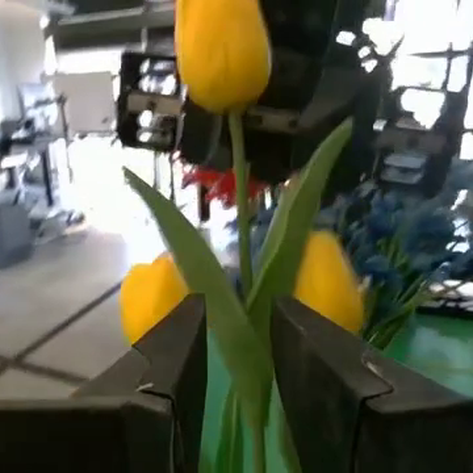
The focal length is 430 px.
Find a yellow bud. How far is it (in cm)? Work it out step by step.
Pixel: (222, 45)
Opposite edges: (176, 56), (270, 56)
Apparent size = 270 - 176 = 94 px
True size ≈ 3.5 cm
Distance = focal length · true size / apparent size = 430 · 3.5 / 94 = 16.0 cm
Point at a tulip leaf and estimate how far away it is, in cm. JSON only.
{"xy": [280, 256], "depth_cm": 15.5}
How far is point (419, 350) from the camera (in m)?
0.679
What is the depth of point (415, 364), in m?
0.644
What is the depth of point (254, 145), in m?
0.228
